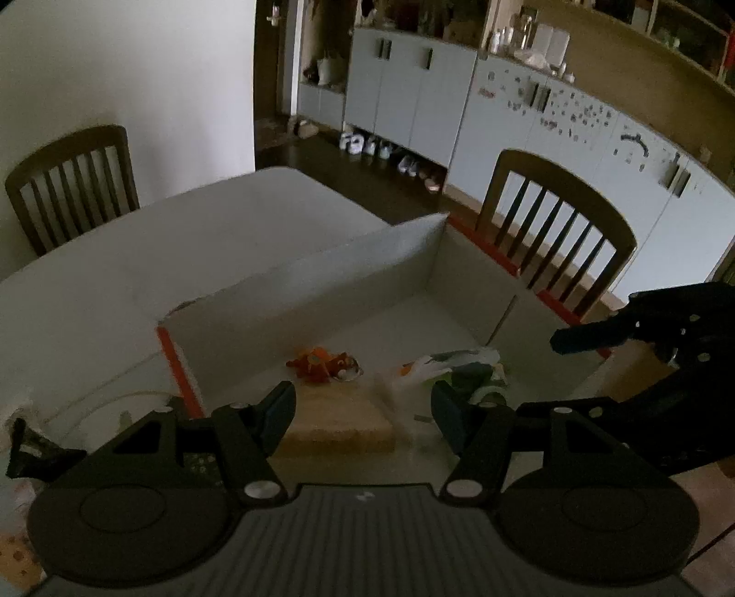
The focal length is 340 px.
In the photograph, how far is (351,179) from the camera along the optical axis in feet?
6.95

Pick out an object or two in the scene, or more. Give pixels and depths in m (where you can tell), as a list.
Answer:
- open white cardboard box [321, 294]: 0.290 m
- yellow block [337, 425]
- small orange toy [321, 362]: 0.300 m
- white table [183, 239]: 0.417 m

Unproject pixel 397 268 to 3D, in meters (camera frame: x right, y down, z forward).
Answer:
(0.033, -0.036, 0.334)

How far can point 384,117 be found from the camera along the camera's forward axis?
6.961 feet

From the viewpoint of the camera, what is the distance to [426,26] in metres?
1.76

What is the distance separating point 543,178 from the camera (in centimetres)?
77.8

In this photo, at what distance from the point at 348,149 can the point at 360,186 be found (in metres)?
0.53

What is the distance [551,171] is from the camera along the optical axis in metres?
0.76

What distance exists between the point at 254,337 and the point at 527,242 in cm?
186.2

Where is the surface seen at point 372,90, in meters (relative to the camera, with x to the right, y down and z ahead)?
(0.060, -1.492, 2.060)

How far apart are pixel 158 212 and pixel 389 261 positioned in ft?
1.25

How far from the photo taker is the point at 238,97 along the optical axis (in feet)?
3.38

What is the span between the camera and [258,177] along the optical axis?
54.2cm

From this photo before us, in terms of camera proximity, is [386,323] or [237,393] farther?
[386,323]

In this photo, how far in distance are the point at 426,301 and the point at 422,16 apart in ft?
7.97

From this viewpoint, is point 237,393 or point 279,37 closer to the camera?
point 237,393

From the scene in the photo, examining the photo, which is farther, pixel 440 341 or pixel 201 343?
pixel 440 341

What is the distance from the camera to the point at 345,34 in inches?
82.00
